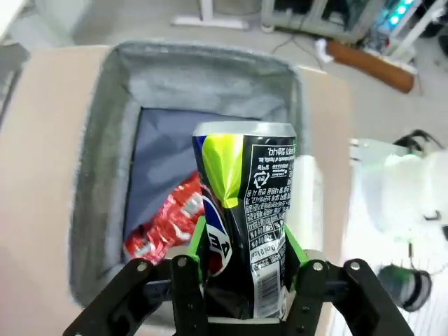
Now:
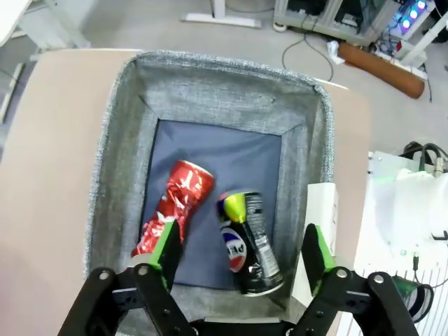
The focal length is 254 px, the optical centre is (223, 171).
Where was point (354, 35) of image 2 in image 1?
[341, 32]
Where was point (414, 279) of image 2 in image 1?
[411, 267]
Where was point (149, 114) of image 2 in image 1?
[132, 103]
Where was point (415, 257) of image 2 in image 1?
[410, 244]
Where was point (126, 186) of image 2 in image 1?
[110, 171]
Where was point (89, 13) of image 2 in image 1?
[80, 19]
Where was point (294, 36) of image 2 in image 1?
[282, 36]
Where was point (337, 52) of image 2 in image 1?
[325, 50]
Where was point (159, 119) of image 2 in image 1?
[142, 107]
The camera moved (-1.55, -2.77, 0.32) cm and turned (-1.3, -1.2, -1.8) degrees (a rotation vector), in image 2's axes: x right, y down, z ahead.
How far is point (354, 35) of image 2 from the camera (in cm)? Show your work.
Match in image 1: (341, 32)
Lens distortion: too large to triangulate
Estimated depth ≈ 118.5 cm
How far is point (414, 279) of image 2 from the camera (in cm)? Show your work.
Match in image 1: (411, 267)
Lens distortion: too large to triangulate
Estimated depth ≈ 37.6 cm
